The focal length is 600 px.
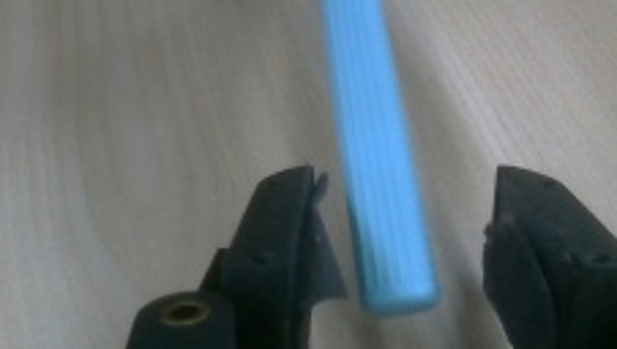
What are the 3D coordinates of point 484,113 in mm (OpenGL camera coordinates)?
(42, 15, -140)

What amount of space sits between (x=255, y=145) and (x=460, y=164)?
0.161 ft

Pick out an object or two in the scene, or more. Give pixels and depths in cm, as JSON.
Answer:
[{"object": "stick", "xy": [375, 175], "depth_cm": 9.8}]

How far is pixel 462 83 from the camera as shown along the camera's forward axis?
0.144 m

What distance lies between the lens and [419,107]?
5.63 inches

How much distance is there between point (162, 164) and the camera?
14.7 cm

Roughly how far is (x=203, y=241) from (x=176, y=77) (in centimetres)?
4.8

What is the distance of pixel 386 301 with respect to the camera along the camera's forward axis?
0.288 ft

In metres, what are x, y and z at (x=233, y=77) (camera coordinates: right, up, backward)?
(-0.019, 0.025, -0.156)

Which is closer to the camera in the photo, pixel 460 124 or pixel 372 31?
pixel 372 31

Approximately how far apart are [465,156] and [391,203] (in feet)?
0.156

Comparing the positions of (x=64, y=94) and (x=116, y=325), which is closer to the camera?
(x=116, y=325)

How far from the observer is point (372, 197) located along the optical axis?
0.096 metres

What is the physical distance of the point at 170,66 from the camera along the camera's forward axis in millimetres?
161

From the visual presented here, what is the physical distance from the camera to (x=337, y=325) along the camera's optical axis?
0.122 m

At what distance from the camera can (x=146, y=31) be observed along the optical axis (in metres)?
0.168
